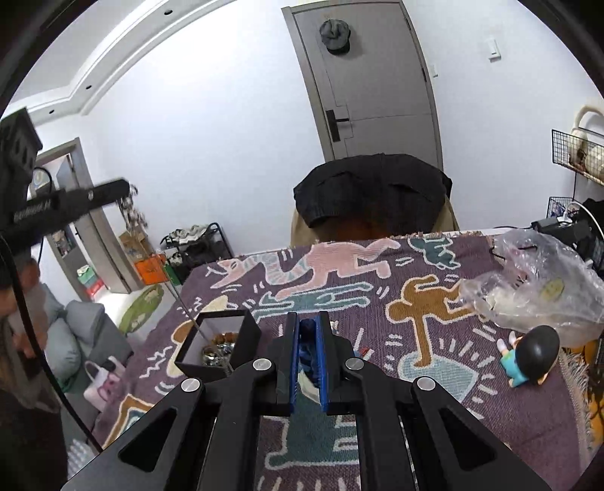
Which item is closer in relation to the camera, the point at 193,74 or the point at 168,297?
the point at 193,74

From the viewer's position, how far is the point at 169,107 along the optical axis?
141.5 cm

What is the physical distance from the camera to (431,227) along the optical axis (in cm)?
57.9

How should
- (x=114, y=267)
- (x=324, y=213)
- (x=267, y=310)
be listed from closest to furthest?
(x=267, y=310) → (x=324, y=213) → (x=114, y=267)

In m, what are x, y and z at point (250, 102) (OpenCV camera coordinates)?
(-0.411, -1.161, 1.400)

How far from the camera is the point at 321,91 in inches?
51.05

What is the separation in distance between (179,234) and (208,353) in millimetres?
1850

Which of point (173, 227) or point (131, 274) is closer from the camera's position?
point (173, 227)

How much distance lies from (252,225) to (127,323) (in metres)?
1.67

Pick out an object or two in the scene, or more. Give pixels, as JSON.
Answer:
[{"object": "clear plastic bag", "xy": [543, 287]}]

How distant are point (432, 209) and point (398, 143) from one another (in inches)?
45.20

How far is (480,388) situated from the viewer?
197mm

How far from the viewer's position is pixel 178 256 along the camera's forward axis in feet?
6.63

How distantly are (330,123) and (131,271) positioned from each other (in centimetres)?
267.7

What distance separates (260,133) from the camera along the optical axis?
152.8 centimetres

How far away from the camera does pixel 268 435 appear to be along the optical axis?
0.23 m

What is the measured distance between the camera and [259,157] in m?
1.63

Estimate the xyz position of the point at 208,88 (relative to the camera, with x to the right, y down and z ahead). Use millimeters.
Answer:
(-764, -1346, 1334)
